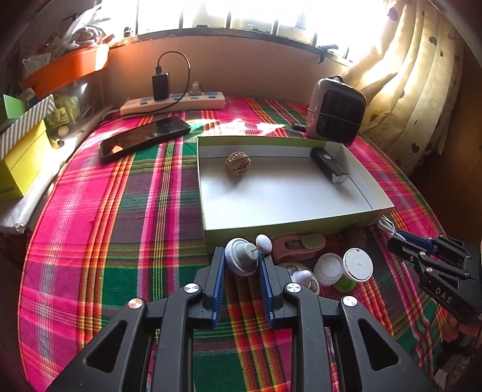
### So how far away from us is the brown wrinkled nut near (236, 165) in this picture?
roughly 8.4 inches

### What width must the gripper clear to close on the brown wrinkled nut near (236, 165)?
roughly 1.1 inches

